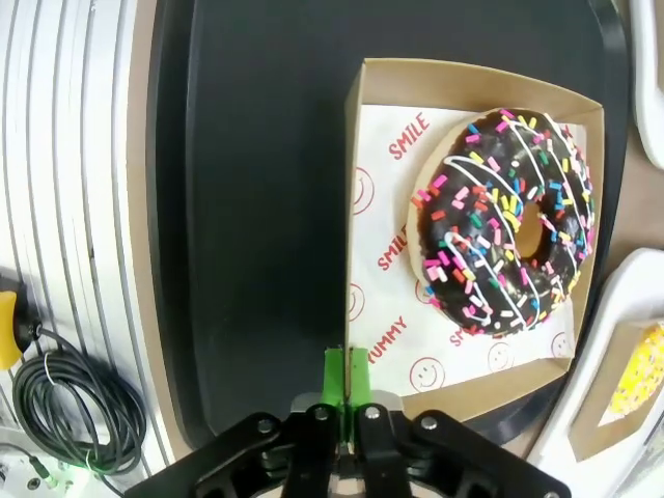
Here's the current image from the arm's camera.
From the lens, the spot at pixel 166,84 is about 5 in away.
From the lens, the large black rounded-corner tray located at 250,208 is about 6 in away.
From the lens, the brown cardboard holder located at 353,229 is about 5 in away.
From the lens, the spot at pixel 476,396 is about 6 in away.
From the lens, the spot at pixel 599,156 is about 5 in away.
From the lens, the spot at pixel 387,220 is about 5 in away.
